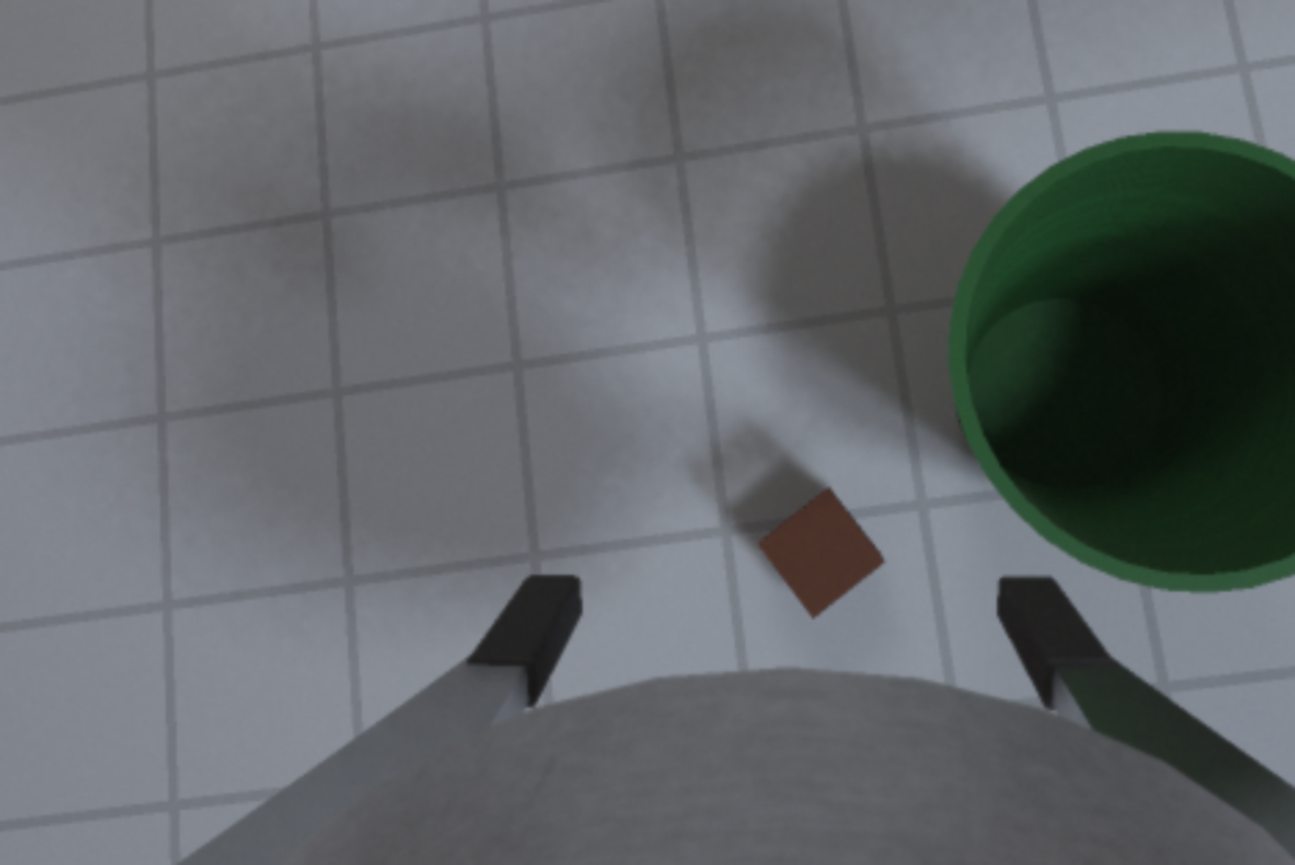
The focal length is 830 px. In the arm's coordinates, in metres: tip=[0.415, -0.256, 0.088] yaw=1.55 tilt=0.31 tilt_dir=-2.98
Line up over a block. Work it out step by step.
Block: at (821, 551)
Spot straight below the gripper: (804, 554)
Gap right in the image ≈ 0.004 m
Gap up in the image ≈ 0.000 m
Image right, in the arm's axes = (cos(yaw), sin(yaw)) = (cos(1.55), sin(1.55)) = (0.021, 1.000)
Image up, in the arm's axes = (-sin(yaw), cos(yaw)) = (-1.000, 0.021)
Move = gap right · image right + gap up · image up = 0.004 · (0.021, 1.000) + 0.000 · (-1.000, 0.021) = (0.000, 0.004) m
Goal = tip + move = (0.415, -0.256) + (0.000, 0.004) = (0.415, -0.252) m
Distance to move = √(0.000² + 0.004²) = 0.004 m
Already lined up (within 0.02 m)? 0.004 < 0.02, so yes
